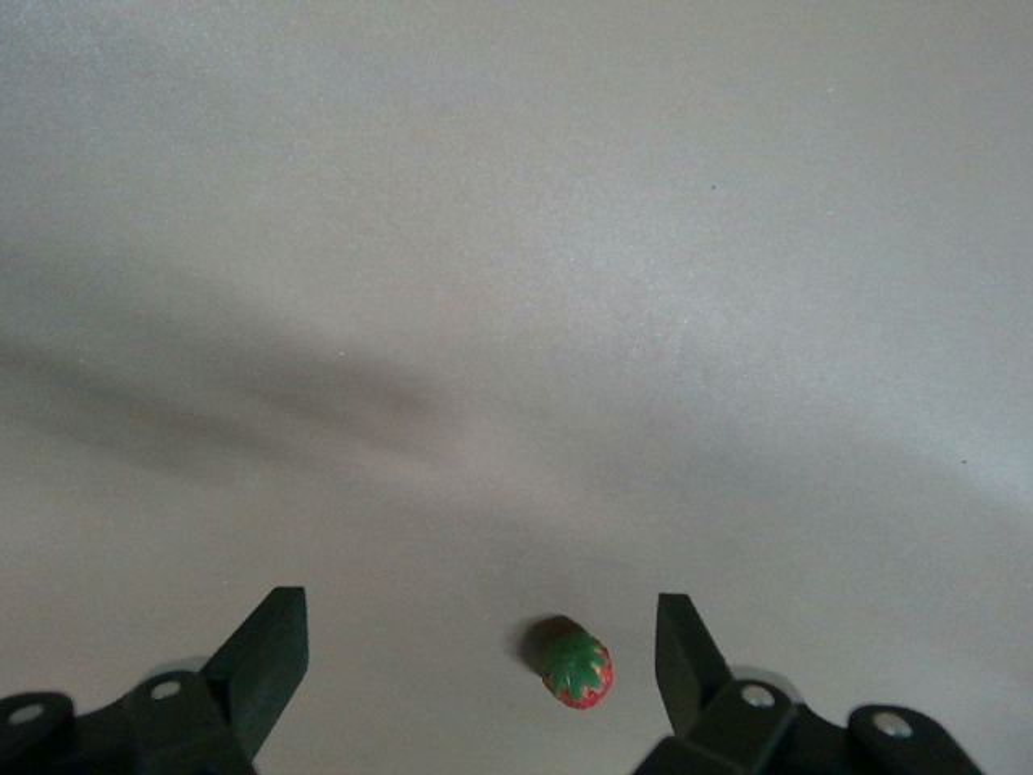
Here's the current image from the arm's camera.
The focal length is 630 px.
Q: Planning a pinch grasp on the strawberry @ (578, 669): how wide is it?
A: 3.0 cm.
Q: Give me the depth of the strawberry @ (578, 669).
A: 25.5 cm.
